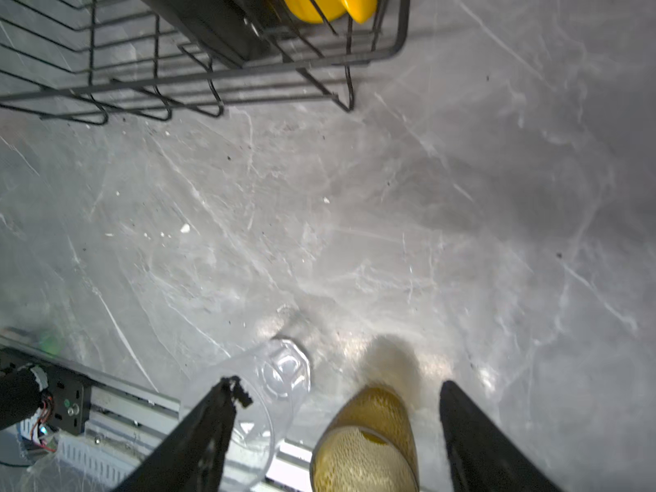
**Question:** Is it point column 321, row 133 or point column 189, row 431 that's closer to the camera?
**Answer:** point column 189, row 431

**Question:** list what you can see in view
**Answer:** Black wire rack with something yellow in it, clear plastic cup, brownish-yellow cup-like object, gripper fingers, metal rail and some wiring on a grey marbled surface.

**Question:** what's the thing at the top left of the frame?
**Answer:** It's a black wire rack or basket.

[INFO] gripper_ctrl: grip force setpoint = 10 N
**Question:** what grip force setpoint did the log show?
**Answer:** 10 N

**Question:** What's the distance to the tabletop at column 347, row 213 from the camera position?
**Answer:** around 0.262m

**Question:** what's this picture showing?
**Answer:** A wrist camera view of a grey marbled surface, with a clear plastic cup and a brownish-yellow cup-like object near the dark gripper fingers and a black wire rack at the top.

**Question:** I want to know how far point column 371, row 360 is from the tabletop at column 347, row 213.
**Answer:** around 0.130m

